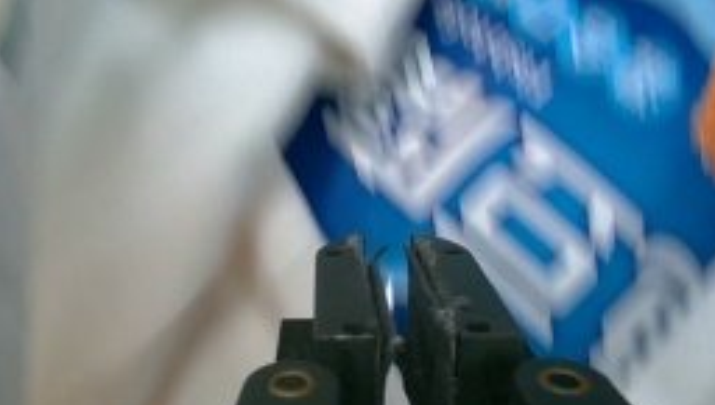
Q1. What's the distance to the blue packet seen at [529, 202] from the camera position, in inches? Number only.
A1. 5.9

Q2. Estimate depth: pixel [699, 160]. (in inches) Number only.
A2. 5.8

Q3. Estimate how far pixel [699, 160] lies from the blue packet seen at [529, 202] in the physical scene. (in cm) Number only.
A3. 4.1

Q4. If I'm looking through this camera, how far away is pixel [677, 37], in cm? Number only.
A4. 15.2

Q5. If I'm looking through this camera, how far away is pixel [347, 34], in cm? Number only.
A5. 16.5

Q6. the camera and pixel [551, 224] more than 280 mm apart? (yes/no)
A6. No

